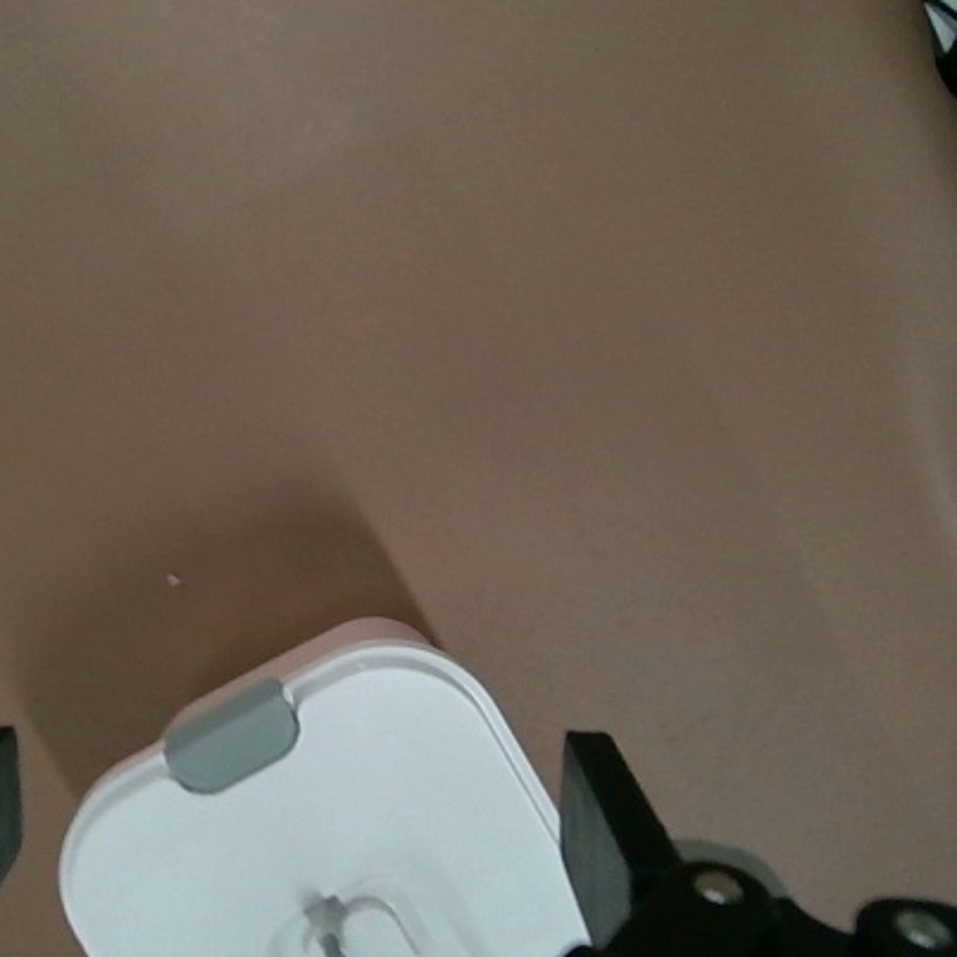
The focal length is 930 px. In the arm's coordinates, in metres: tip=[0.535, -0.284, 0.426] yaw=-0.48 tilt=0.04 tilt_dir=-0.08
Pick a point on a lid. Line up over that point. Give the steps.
Lid: at (336, 827)
Where the gripper would land: (311, 478)
Error right in the picture: about 0.010 m
Error up in the picture: about -0.156 m
Picture right, in the arm's axes = (cos(yaw), sin(yaw)) = (cos(-0.48), sin(-0.48)) = (0.887, -0.462)
Picture up, in the arm's axes = (-sin(yaw), cos(yaw)) = (0.462, 0.887)
Move = error right * picture right + error up * picture up = 0.010 * (0.887, -0.462) + (-0.156) * (0.462, 0.887) = (-0.063, -0.143) m
Goal = tip + move = (0.535, -0.284) + (-0.063, -0.143) = (0.472, -0.427) m
Distance to move = sqrt((-0.063)^2 + (-0.143)^2) = 0.156 m
Lined up already (within 0.02 m)? 0.156 >= 0.02, so no
